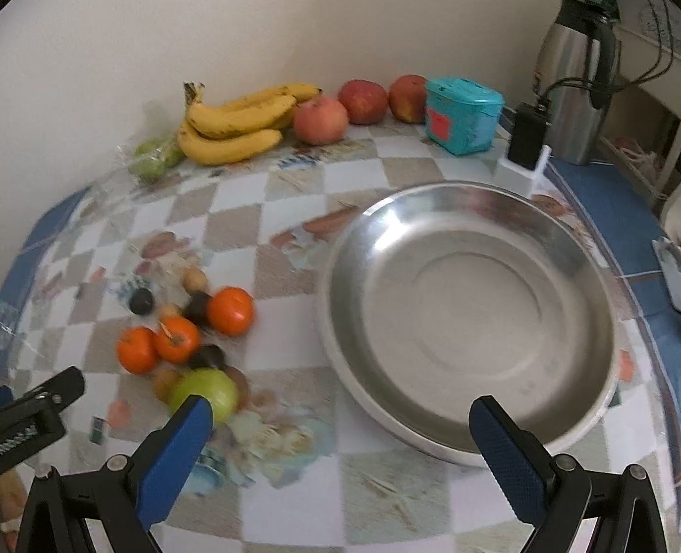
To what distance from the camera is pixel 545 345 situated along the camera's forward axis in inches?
7.40

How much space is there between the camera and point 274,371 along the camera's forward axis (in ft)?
0.667

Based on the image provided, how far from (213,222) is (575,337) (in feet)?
1.184

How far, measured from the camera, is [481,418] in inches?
3.56

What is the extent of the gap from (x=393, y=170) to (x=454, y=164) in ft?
0.258

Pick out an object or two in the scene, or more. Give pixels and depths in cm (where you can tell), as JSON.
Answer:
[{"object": "kettle", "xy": [579, 74]}, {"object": "teal box", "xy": [460, 114], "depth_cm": 29.7}, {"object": "large empty steel plate", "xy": [469, 318], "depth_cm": 21.1}, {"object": "green apple", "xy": [205, 392]}]

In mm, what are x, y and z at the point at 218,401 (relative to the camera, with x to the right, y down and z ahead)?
(-76, 76, 166)

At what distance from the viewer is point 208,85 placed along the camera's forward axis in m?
0.410

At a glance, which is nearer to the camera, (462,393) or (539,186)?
(462,393)

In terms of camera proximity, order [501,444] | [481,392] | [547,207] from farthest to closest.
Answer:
[547,207] → [481,392] → [501,444]

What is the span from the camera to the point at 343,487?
0.495 ft

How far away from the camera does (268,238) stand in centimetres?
28.2

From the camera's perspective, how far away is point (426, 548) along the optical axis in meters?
0.120

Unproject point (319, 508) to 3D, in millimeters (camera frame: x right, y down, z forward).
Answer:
(-13, 138, 143)

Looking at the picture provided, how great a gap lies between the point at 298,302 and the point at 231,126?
0.277 meters

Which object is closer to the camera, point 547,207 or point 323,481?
point 323,481

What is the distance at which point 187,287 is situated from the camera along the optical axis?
23.8 cm

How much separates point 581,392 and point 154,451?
9.29 inches
